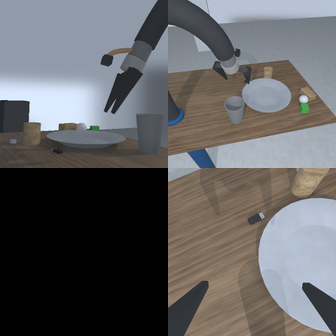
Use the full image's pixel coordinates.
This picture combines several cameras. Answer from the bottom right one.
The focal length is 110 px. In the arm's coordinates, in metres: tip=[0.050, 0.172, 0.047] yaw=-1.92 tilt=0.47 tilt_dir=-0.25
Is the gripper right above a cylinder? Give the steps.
Cylinder: at (309, 175)
Spot straight below the gripper: (254, 279)
Error right in the picture ≈ 0.104 m
Error up in the picture ≈ 0.196 m
Picture right, in the arm's axes = (cos(yaw), sin(yaw)) = (cos(-1.92), sin(-1.92)) = (-0.342, -0.940)
Picture up, in the arm's axes = (-sin(yaw), cos(yaw)) = (0.940, -0.342)
Move = error right × picture right + error up × picture up = 0.104 × (-0.342, -0.940) + 0.196 × (0.940, -0.342) = (0.149, -0.165) m
Goal = tip + move = (0.050, 0.172) + (0.149, -0.165) = (0.199, 0.007) m
Distance to move = √(0.149² + (-0.165)²) = 0.222 m
Lined up (within 0.02 m)? 0.222 ≥ 0.02, so no
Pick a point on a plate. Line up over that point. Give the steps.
Plate: at (326, 260)
Spot straight below the gripper: (254, 279)
Error right in the picture ≈ 0.150 m
Error up in the picture ≈ 0.041 m
Picture right, in the arm's axes = (cos(yaw), sin(yaw)) = (cos(-1.92), sin(-1.92)) = (-0.342, -0.940)
Picture up, in the arm's axes = (-sin(yaw), cos(yaw)) = (0.940, -0.342)
Move = error right × picture right + error up × picture up = 0.150 × (-0.342, -0.940) + 0.041 × (0.940, -0.342) = (-0.013, -0.155) m
Goal = tip + move = (0.050, 0.172) + (-0.013, -0.155) = (0.037, 0.017) m
Distance to move = √((-0.013)² + (-0.155)²) = 0.156 m
Already lined up (within 0.02 m)? 0.156 ≥ 0.02, so no
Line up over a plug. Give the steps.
Plug: at (255, 218)
Spot straight below the gripper: (254, 279)
Error right in the picture ≈ 0.003 m
Error up in the picture ≈ 0.134 m
Picture right, in the arm's axes = (cos(yaw), sin(yaw)) = (cos(-1.92), sin(-1.92)) = (-0.342, -0.940)
Picture up, in the arm's axes = (-sin(yaw), cos(yaw)) = (0.940, -0.342)
Move = error right × picture right + error up × picture up = 0.003 × (-0.342, -0.940) + 0.134 × (0.940, -0.342) = (0.125, -0.049) m
Goal = tip + move = (0.050, 0.172) + (0.125, -0.049) = (0.175, 0.123) m
Distance to move = √(0.125² + (-0.049)²) = 0.134 m
Already lined up (within 0.02 m)? 0.134 ≥ 0.02, so no
